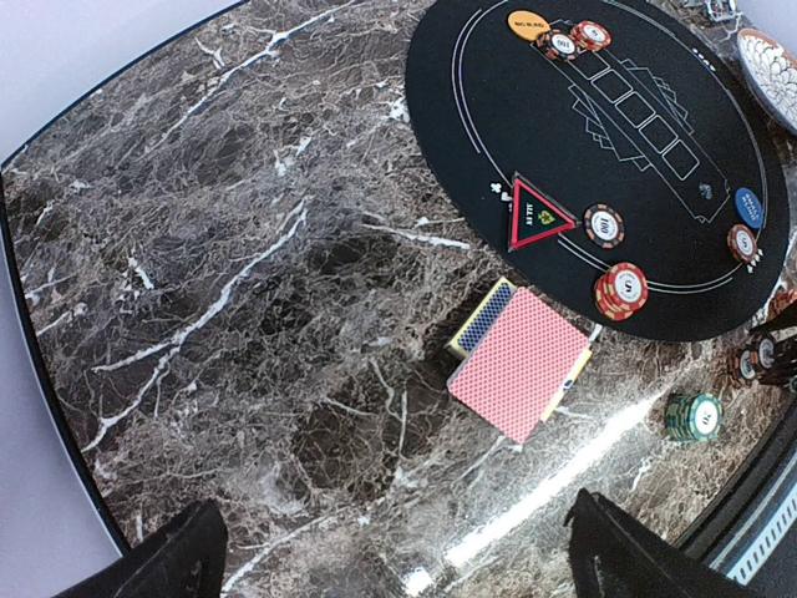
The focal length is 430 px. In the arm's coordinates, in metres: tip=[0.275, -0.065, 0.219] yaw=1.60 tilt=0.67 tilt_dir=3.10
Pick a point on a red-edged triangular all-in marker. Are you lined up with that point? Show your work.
Red-edged triangular all-in marker: pixel (541, 218)
Where the gripper would land if it went straight down: (380, 448)
Error right in the picture ≈ 0.132 m
Error up in the picture ≈ 0.173 m
Picture right, in the arm's axes = (cos(yaw), sin(yaw)) = (cos(1.60), sin(1.60)) = (-0.029, 1.000)
Picture up, in the arm's axes = (-sin(yaw), cos(yaw)) = (-1.000, -0.029)
Move = error right · picture right + error up · picture up = 0.132 · (-0.029, 1.000) + 0.173 · (-1.000, -0.029) = (-0.177, 0.127) m
Target = tip + move = (0.275, -0.065) + (-0.177, 0.127) = (0.098, 0.062) m
Distance to move = √((-0.177)² + 0.127²) = 0.218 m
Lined up (within 0.02 m)? 0.218 ≥ 0.02, so no
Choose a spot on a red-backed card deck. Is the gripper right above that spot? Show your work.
Red-backed card deck: pixel (511, 379)
Where the gripper would land if it went straight down: (380, 448)
Error right in the picture ≈ 0.085 m
Error up in the picture ≈ 0.046 m
Picture right, in the arm's axes = (cos(yaw), sin(yaw)) = (cos(1.60), sin(1.60)) = (-0.029, 1.000)
Picture up, in the arm's axes = (-sin(yaw), cos(yaw)) = (-1.000, -0.029)
Move = error right · picture right + error up · picture up = 0.085 · (-0.029, 1.000) + 0.046 · (-1.000, -0.029) = (-0.048, 0.084) m
Target = tip + move = (0.275, -0.065) + (-0.048, 0.084) = (0.227, 0.019) m
Distance to move = √((-0.048)² + 0.084²) = 0.097 m
Lined up (within 0.02 m)? 0.097 ≥ 0.02, so no
